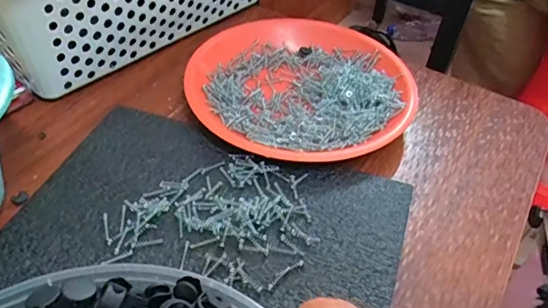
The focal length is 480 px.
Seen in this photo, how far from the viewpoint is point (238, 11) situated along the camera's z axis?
52.3 cm

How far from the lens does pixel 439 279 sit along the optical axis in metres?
0.317

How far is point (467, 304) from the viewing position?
305 millimetres

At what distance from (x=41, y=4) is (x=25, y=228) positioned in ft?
0.529

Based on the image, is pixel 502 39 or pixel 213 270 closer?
pixel 213 270

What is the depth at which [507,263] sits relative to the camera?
33.0 cm

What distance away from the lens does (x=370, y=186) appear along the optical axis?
1.157ft

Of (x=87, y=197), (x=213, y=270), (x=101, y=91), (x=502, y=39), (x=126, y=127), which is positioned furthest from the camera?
(x=502, y=39)

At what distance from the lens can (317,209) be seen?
337mm

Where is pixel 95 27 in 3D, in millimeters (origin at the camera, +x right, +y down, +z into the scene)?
(-146, -104, 393)

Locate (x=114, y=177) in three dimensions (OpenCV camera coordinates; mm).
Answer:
(-115, 17, 346)

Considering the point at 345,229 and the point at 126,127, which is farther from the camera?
the point at 126,127

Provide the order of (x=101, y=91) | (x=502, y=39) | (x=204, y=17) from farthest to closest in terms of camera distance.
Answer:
(x=502, y=39)
(x=204, y=17)
(x=101, y=91)

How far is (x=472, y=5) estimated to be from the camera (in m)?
0.723

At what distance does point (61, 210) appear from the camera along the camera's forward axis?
32.4 cm

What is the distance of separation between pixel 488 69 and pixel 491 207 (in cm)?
54.7

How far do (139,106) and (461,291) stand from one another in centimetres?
29.2

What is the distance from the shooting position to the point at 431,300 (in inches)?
12.02

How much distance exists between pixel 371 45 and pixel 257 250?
0.241 m

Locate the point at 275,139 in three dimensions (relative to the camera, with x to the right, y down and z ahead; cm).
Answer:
(0.1, -1.1, 38.0)

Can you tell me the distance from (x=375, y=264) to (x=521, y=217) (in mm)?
132

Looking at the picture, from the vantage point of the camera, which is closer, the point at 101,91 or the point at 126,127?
the point at 126,127

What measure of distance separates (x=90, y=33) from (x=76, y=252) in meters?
0.186
